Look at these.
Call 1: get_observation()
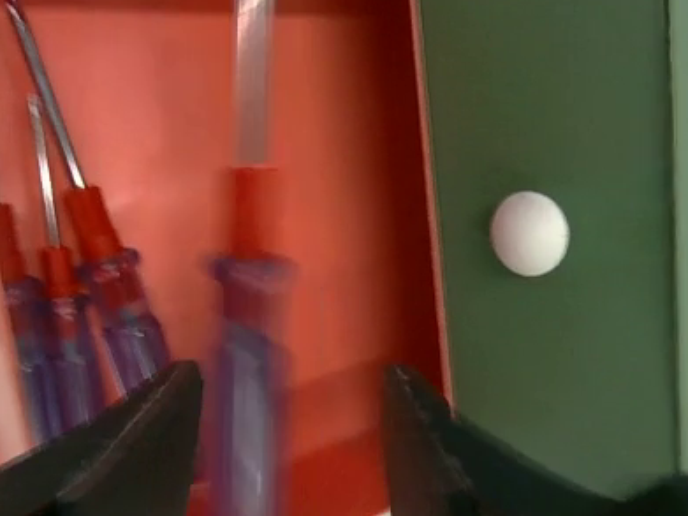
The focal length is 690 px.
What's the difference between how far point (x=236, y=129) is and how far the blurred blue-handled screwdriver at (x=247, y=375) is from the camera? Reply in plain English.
Point (x=236, y=129) is 8 centimetres farther back.
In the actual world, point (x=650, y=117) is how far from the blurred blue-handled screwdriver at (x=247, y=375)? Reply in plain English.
Looks like 11 centimetres.
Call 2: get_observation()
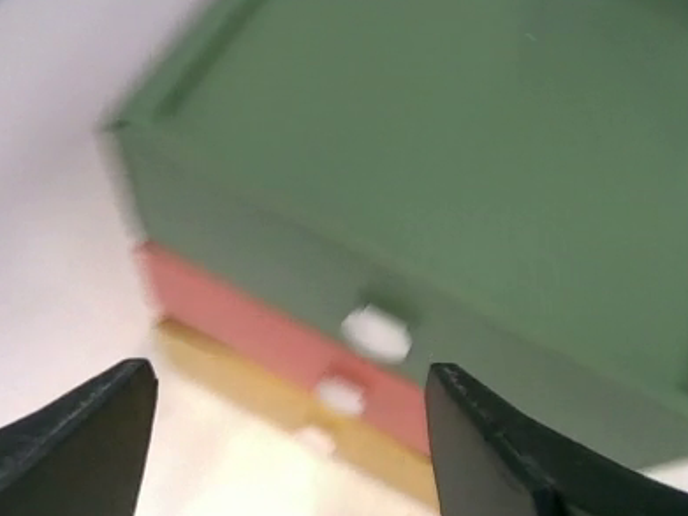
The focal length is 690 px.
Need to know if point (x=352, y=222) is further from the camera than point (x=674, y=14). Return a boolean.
false
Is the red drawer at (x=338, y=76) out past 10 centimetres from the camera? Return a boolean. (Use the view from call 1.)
true
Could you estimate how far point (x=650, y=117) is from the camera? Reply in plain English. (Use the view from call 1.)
It's about 16 centimetres away.
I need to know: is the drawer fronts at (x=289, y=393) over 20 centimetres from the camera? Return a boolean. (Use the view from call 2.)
true
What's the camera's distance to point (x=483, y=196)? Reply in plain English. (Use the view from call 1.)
Estimated at 19 centimetres.
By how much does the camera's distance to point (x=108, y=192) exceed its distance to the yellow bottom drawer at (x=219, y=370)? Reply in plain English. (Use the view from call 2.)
That's about 8 centimetres.
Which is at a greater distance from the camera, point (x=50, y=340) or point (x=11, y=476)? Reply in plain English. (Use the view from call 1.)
Point (x=50, y=340), I'd say.
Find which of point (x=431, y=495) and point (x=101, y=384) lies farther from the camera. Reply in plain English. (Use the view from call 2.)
Point (x=431, y=495) sits farther back.
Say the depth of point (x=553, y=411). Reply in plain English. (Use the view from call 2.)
Its depth is about 22 centimetres.
